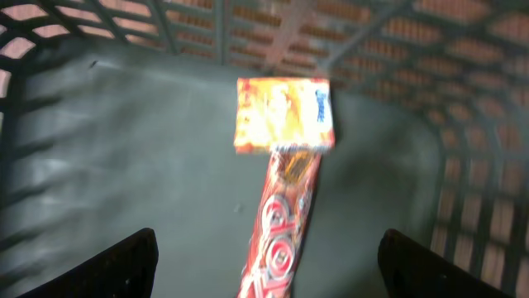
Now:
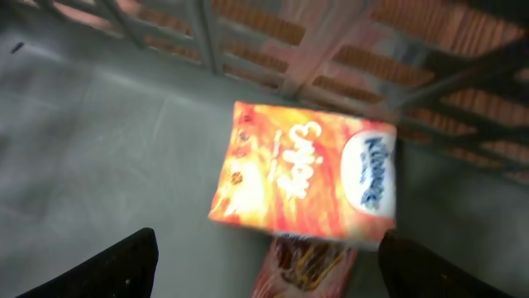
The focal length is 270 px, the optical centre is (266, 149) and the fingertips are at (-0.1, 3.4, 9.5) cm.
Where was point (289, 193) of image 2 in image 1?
[276, 124]
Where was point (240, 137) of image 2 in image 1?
[244, 98]
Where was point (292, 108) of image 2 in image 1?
[270, 77]
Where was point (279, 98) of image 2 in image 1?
[262, 74]
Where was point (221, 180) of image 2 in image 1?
[238, 123]
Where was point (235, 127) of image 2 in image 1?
[240, 93]
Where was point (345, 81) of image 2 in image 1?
[298, 58]
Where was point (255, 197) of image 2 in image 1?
[258, 128]
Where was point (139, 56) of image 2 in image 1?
[174, 60]
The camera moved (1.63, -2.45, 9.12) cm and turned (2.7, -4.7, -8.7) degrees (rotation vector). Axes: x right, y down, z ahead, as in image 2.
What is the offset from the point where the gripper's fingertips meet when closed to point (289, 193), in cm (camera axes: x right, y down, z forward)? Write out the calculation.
Match in image 1: (276, 124)
Lens distortion: small
With the camera's turn undone = (276, 124) rotated by (-2.7, 4.7, 8.7) degrees = (301, 140)
Disparity in y = 140 − 193 = -53 px
Pixels from centre = 140 − 149 = -9 px
Depth = (focal length × move down − pixels from centre × move ahead) ÷ disparity = (270 × (-2.45) − (-9) × 9.12) ÷ (-53) = (-661.5 − (-82.08)) ÷ (-53) = -579.42 ÷ (-53) = 10.9 cm
Right of the camera = (x − centre x) × depth ÷ focal length = (289 − 266) × 10.9 ÷ 270 = 0.9 cm
Down from the camera = (y − centre y) × depth ÷ focal length = (193 − 149) × 10.9 ÷ 270 = 1.8 cm
From the fingertips = (right, down, depth) − fingertips = (0.9, 1.8, 10.9) − (-0.1, 3.4, 9.5) = (1.0, -1.6, 1.4) cm
Between the fingers? no
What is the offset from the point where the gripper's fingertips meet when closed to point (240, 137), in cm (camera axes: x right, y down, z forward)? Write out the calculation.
Match in image 1: (244, 98)
Lens distortion: small
With the camera's turn undone = (244, 98) rotated by (-2.7, 4.7, 8.7) degrees = (273, 110)
Disparity in x = 273 − 240 = 33 px
Pixels from centre = 273 − 266 = 7 px
Depth = (focal length × move right − pixels from centre × move ahead) ÷ disparity = (270 × 1.63 − 7 × 9.12) ÷ 33 = (440.1 − 63.84) ÷ 33 = 376.26 ÷ 33 = 11.4 cm
Right of the camera = (x − centre x) × depth ÷ focal length = (240 − 266) × 11.4 ÷ 270 = -1.1 cm
Down from the camera = (y − centre y) × depth ÷ focal length = (137 − 149) × 11.4 ÷ 270 = -0.5 cm
From the fingertips = (right, down, depth) − fingertips = (-1.1, -0.5, 11.4) − (-0.1, 3.4, 9.5) = (-1.0, -3.9, 1.9) cm
Between the fingers? no
